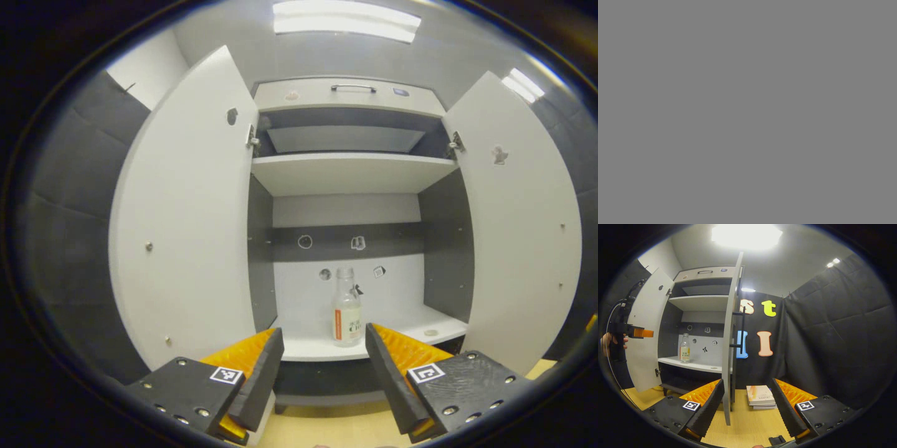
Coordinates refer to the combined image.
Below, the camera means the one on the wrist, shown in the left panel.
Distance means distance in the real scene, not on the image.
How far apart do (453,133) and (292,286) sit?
0.665 meters

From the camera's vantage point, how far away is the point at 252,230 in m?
0.440

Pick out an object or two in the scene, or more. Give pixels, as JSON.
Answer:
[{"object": "clear plastic bottle", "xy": [347, 308]}]

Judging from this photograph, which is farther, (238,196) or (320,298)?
(320,298)

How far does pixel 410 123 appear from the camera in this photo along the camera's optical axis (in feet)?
1.352

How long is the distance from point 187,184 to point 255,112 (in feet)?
1.040

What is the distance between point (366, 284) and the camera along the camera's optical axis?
1.871 ft

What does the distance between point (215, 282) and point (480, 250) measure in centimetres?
49.2

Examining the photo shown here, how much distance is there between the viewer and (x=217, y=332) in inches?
8.82

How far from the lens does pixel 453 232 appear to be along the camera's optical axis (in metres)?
0.399

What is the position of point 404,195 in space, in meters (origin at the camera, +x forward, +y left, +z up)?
(0.603, -0.356, 0.115)

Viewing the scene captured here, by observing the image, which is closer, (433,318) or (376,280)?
(433,318)

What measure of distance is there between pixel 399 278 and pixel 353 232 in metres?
0.236

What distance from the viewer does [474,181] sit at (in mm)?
290

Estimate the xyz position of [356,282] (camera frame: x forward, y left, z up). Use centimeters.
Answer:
(57.4, -17.6, -20.9)

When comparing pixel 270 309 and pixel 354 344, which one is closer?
pixel 354 344

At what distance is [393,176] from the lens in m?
0.456

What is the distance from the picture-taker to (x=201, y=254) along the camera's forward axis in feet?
0.740
